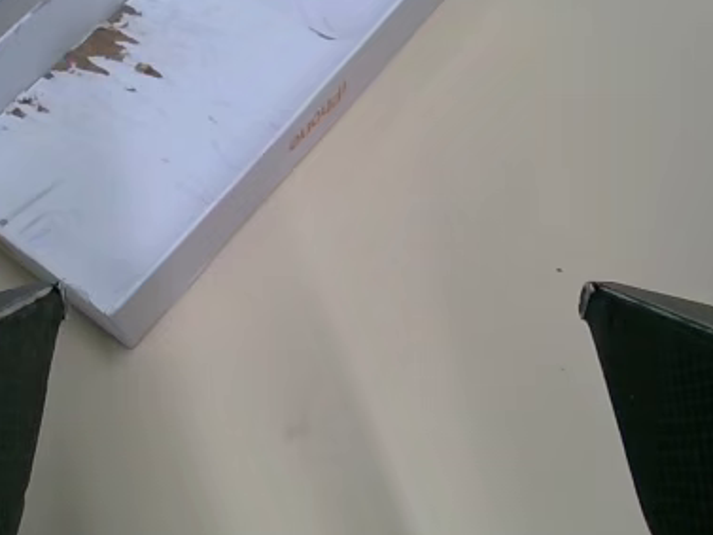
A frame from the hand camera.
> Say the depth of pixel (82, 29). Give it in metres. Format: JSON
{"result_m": 0.256}
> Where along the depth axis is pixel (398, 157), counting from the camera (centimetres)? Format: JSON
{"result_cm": 24.7}
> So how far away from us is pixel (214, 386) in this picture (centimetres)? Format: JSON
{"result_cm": 21.0}
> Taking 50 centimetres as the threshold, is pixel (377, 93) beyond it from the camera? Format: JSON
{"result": false}
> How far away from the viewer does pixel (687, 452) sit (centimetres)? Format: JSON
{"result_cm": 8.0}
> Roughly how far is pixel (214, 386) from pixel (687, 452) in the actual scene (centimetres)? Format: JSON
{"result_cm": 15.0}
